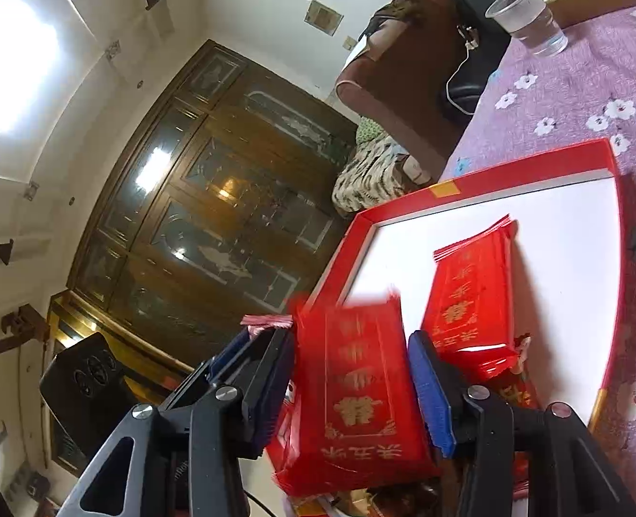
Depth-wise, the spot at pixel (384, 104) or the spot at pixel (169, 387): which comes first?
Looking at the spot at pixel (384, 104) and the spot at pixel (169, 387), what sits nearer the lens is the spot at pixel (384, 104).
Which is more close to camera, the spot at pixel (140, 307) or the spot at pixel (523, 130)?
From the camera's viewpoint, the closer of the spot at pixel (140, 307) and the spot at pixel (523, 130) is the spot at pixel (523, 130).
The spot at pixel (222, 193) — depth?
The estimated depth of the spot at pixel (222, 193) from the camera is 9.4 ft.
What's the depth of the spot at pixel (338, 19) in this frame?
The picture puts the spot at pixel (338, 19) at a depth of 5.7 ft.
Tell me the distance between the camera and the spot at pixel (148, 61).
Looking through the camera, the spot at pixel (148, 61) is about 7.2 ft away.
